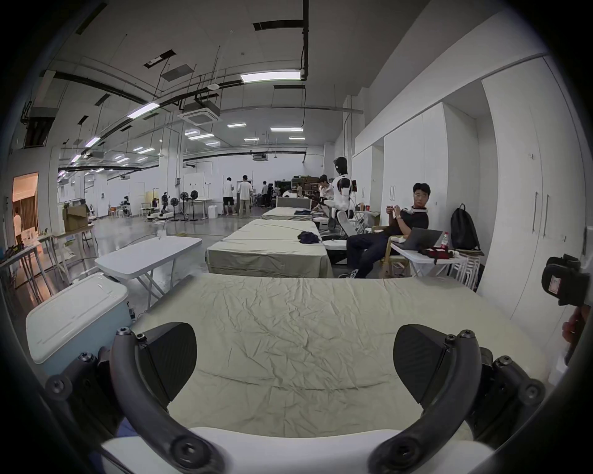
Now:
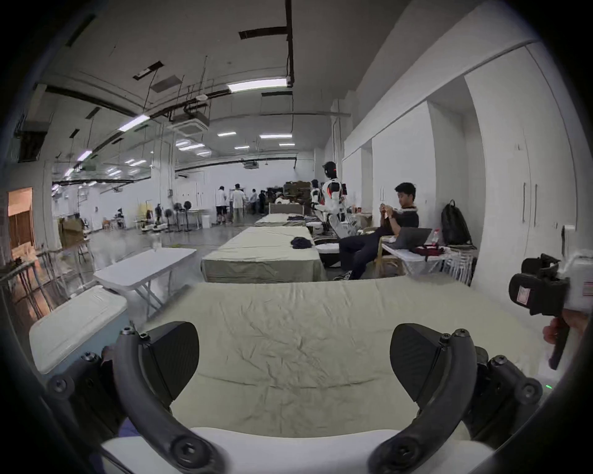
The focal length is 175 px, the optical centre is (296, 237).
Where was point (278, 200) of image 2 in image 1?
[286, 194]
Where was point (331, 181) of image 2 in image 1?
[342, 177]
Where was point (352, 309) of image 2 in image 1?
[360, 308]
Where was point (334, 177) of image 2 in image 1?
[344, 173]
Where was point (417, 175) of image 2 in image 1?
[429, 176]
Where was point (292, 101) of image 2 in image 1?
[305, 95]
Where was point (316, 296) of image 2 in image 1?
[324, 293]
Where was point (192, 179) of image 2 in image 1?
[200, 169]
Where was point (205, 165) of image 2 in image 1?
[214, 155]
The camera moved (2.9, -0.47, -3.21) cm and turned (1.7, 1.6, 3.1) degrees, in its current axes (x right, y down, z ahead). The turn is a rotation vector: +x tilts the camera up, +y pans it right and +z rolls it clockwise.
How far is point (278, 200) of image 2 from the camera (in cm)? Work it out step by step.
Same point in image 1: (286, 194)
Lens distortion: small
Corrected for the turn = (286, 194) rotated by (-1.7, -1.6, -3.1) degrees = (279, 200)
Parallax in x = 279 - 278 = 1 px, too small to triangulate
Estimated depth ≈ 638.0 cm
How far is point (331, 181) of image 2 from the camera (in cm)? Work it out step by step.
Same point in image 1: (342, 177)
Lens distortion: small
Corrected for the turn = (342, 177) rotated by (-1.7, -1.6, -3.1) degrees = (333, 181)
Parallax in x = 333 - 331 = 2 px, too small to triangulate
Estimated depth ≈ 234.4 cm
